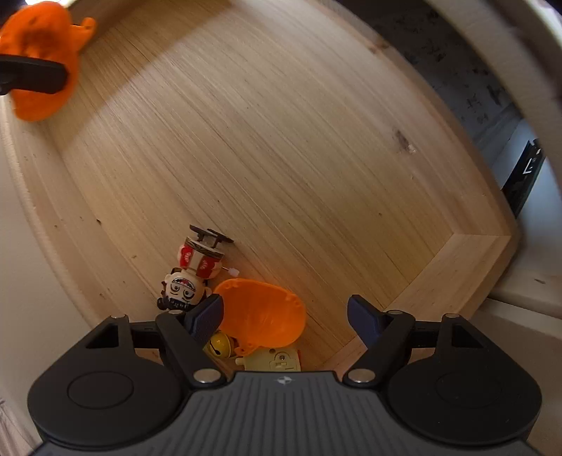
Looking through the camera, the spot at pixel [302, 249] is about 193 mm away.
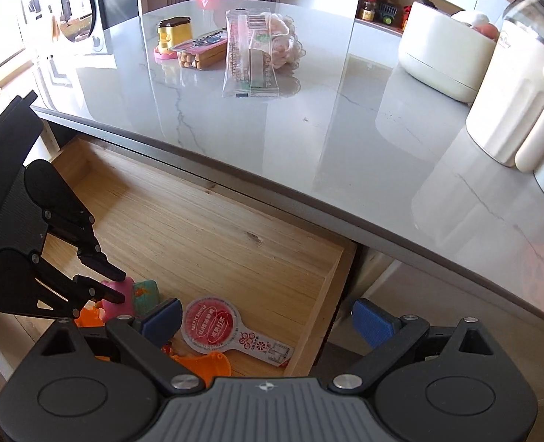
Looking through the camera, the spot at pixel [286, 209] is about 165 mm away.
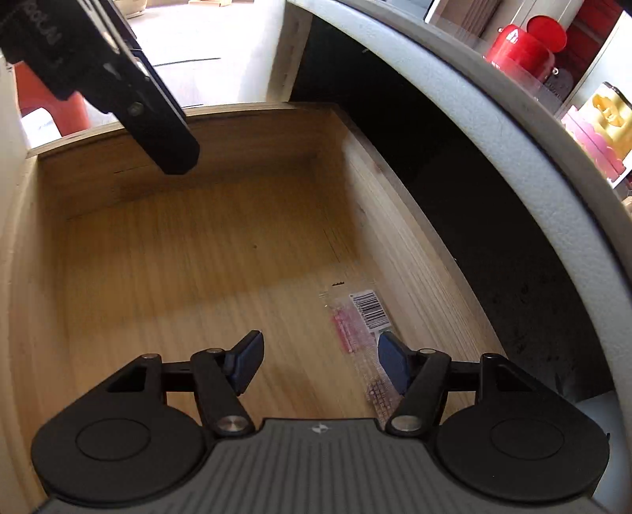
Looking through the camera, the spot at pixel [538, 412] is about 50 mm away.
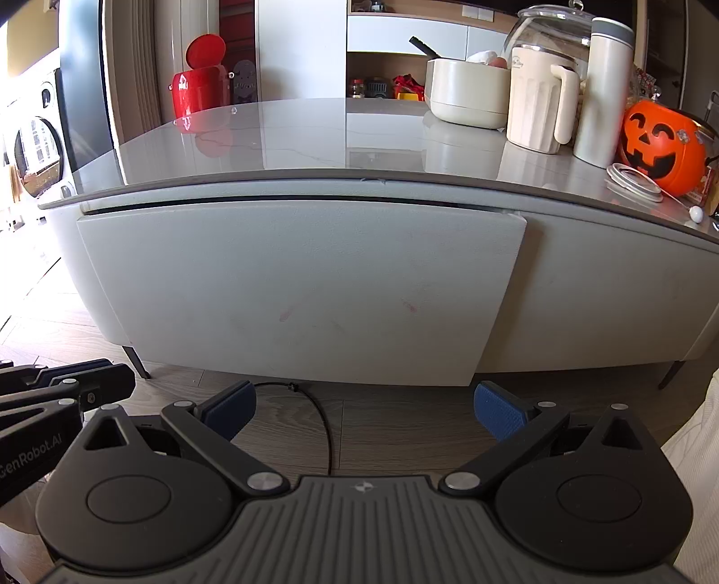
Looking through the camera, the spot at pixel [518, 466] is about 61 mm away.
